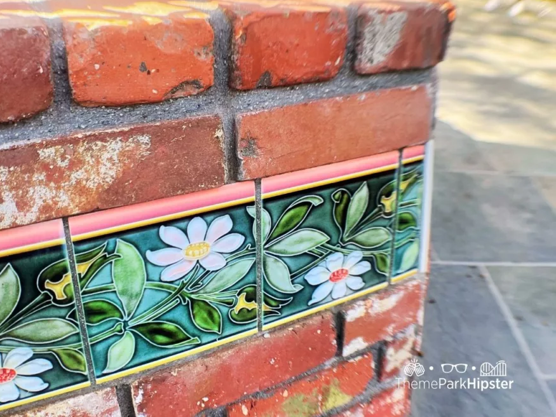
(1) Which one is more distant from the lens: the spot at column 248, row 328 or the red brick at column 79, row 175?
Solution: spot at column 248, row 328
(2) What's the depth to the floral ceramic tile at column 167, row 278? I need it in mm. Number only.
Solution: 570
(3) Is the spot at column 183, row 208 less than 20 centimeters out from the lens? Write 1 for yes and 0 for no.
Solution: 0
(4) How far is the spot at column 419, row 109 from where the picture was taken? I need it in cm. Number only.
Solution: 61.7
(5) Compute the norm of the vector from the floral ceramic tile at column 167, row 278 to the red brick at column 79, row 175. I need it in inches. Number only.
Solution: 4.3
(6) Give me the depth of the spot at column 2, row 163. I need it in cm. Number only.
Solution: 49.0
